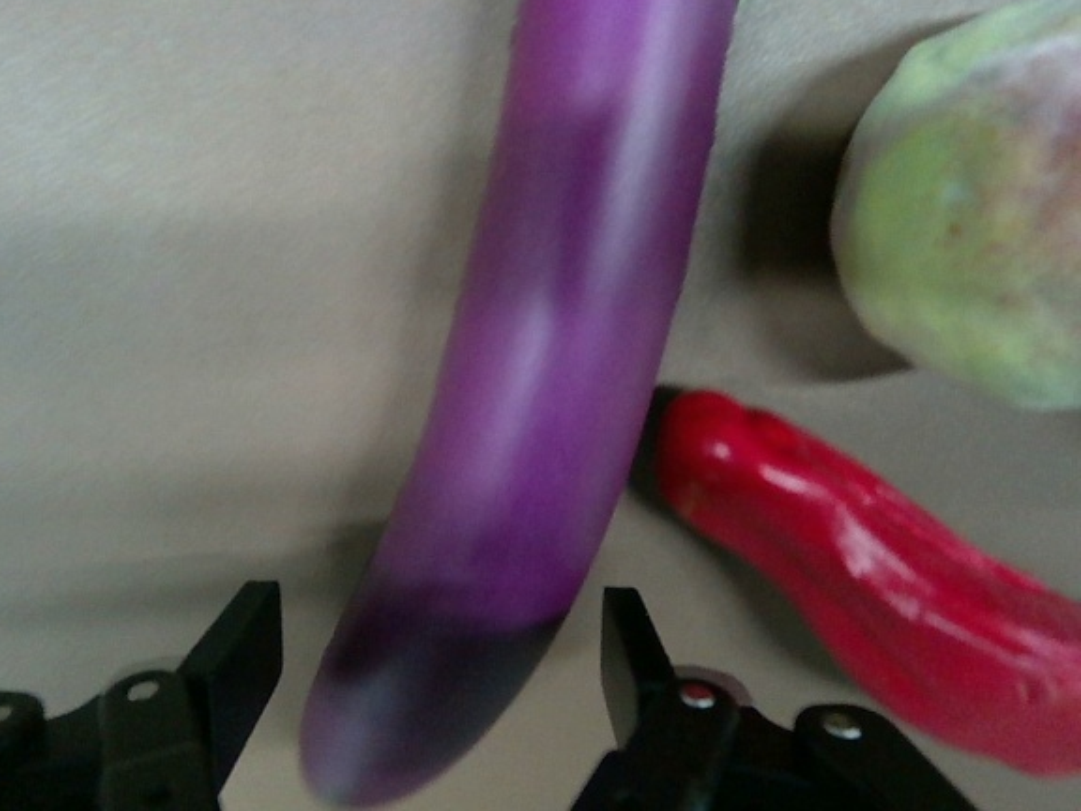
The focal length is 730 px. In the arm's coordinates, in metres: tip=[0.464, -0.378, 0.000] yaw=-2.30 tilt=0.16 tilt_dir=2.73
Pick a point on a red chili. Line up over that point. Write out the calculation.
Red chili: pixel (958, 641)
Going straight down, the gripper lands at: (440, 643)
Gap right in the picture ≈ 0.103 m
Gap up in the picture ≈ 0.011 m
Picture right, in the arm's axes = (cos(yaw), sin(yaw)) = (cos(-2.30), sin(-2.30)) = (-0.666, -0.746)
Picture up, in the arm's axes = (-sin(yaw), cos(yaw)) = (0.746, -0.666)
Move = gap right × picture right + gap up × picture up = 0.103 × (-0.666, -0.746) + 0.011 × (0.746, -0.666) = (-0.060, -0.084) m
New position = tip + move = (0.464, -0.378) + (-0.060, -0.084) = (0.404, -0.462) m
Distance to move = √((-0.060)² + (-0.084)²) = 0.103 m
Lined up before moving (within 0.02 m)? 0.103 ≥ 0.02, so no
